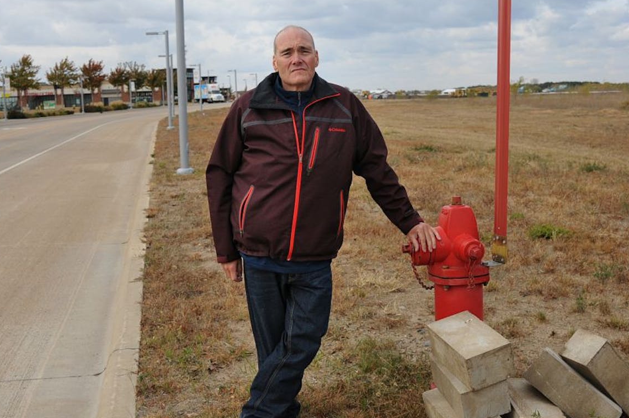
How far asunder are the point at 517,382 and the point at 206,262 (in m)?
4.42

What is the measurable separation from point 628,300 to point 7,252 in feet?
21.3

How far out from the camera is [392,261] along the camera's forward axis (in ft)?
24.4

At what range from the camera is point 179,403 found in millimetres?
4244

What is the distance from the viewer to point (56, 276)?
7512 mm

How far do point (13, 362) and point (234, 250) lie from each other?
2.42 metres

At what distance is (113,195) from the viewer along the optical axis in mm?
12984

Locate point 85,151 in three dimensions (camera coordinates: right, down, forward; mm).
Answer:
(-6673, -1683, 22138)

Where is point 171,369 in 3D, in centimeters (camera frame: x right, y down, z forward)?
(-90, 101, 473)

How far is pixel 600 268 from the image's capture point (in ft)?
22.0

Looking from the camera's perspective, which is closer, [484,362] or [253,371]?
[484,362]

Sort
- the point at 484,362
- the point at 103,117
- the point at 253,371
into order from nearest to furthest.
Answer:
the point at 484,362 < the point at 253,371 < the point at 103,117

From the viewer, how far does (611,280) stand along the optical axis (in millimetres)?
6374

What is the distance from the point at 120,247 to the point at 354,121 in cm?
586

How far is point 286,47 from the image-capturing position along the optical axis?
3.39 meters

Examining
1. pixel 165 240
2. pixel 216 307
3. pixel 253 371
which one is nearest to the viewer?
pixel 253 371

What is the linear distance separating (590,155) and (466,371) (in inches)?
703

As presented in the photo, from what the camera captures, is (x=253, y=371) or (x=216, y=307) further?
(x=216, y=307)

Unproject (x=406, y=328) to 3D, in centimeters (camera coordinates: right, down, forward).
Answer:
(66, 86, 539)

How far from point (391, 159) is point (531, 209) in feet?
23.3

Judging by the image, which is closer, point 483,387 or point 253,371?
point 483,387

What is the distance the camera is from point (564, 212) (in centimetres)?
959

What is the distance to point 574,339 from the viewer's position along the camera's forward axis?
3688 mm
